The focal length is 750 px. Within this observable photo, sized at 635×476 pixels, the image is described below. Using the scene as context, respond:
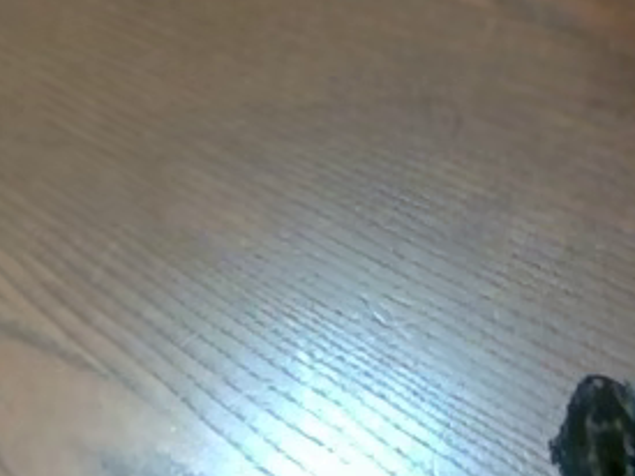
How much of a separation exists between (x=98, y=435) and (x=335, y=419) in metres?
0.104

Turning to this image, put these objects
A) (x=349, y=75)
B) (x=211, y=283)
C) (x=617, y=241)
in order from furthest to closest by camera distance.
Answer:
(x=211, y=283)
(x=349, y=75)
(x=617, y=241)

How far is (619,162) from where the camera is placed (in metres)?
0.235

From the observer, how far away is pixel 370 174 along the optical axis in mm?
260

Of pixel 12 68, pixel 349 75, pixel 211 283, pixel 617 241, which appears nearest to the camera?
pixel 617 241

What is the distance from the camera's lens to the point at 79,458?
308 mm

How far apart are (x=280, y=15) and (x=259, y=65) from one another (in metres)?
0.019

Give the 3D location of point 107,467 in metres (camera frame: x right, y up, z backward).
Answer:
(-0.086, -0.095, -0.303)

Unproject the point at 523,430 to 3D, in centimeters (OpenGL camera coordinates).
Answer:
(6.0, -5.8, -24.8)

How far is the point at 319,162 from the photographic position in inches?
10.45

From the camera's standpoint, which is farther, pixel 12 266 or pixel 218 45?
pixel 12 266

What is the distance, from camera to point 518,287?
0.808 feet

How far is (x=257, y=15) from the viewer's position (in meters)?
0.271

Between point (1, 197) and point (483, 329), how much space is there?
0.681 feet

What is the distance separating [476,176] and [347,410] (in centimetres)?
8.9

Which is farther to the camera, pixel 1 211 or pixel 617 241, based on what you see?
pixel 1 211

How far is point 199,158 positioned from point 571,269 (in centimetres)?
13.0

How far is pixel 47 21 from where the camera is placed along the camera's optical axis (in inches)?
11.97

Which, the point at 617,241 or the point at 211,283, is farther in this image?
the point at 211,283

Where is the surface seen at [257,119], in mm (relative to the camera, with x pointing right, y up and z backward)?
(-22, 43, -273)

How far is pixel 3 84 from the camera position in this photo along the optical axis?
31.4cm

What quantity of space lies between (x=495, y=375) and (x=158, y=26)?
174 mm

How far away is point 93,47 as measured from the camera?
0.297 meters
